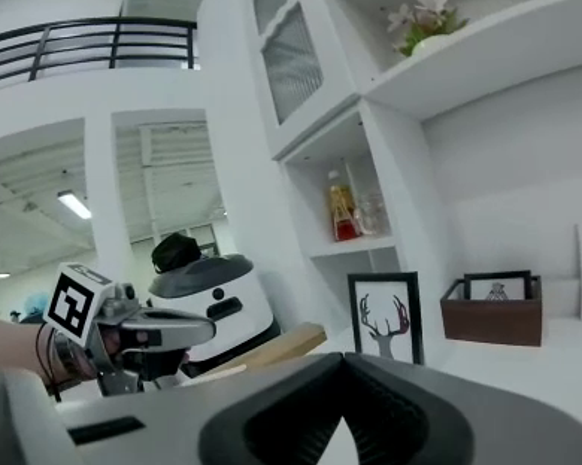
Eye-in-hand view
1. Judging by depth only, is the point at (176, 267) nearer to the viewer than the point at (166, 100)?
yes
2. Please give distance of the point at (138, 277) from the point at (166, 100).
roughly 3.70 meters
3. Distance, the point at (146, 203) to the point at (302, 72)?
roughly 4.29 meters
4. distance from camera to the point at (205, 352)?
roughly 0.92 meters
